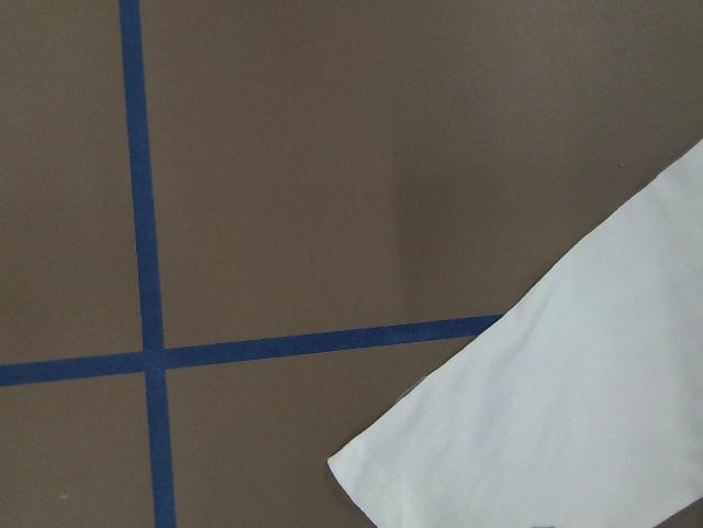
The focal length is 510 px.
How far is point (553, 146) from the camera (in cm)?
27.8
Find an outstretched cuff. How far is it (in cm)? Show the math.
Location: (548, 439)
Opposite edges: (515, 306), (687, 505)
Size in the image = √((687 - 515)² + (505 - 306)²) = 263 px
True size ≈ 14.7 cm
Depth = focal length × true size / size in the image = 510 × 14.7 / 263 = 28.5 cm
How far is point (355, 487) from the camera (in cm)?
25.5
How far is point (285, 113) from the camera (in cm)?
26.1
